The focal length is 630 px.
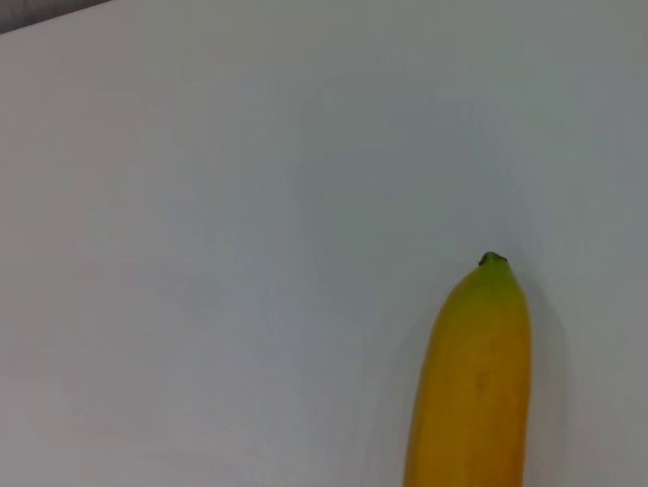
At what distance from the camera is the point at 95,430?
238mm

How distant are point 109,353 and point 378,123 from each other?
6.09 inches

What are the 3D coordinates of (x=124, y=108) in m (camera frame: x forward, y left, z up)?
(0.334, 0.105, 0.071)

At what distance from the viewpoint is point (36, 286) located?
0.284m

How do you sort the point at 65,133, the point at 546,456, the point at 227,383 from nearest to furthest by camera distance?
the point at 546,456, the point at 227,383, the point at 65,133

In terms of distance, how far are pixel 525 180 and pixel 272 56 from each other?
14.9cm

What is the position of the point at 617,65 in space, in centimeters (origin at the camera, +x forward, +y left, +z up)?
(28.0, -12.8, 7.8)

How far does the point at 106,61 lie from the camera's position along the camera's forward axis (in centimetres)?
35.6

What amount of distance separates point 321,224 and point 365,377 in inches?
2.83

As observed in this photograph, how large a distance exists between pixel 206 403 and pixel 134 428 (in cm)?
2.9

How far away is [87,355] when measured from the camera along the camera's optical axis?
258 mm

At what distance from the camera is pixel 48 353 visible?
0.263 m

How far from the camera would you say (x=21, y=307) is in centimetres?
28.0

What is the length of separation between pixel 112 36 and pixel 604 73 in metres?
0.262

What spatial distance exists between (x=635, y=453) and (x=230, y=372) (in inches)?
5.48

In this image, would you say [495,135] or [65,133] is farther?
[65,133]

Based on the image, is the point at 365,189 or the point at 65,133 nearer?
the point at 365,189

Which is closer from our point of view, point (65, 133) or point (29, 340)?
point (29, 340)

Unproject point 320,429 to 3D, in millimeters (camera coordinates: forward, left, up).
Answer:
(221, 1, -65)

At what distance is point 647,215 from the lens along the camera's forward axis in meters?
0.238

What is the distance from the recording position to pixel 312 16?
0.340 meters

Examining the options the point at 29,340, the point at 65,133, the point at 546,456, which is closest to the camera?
the point at 546,456

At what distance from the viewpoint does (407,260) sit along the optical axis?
250 mm
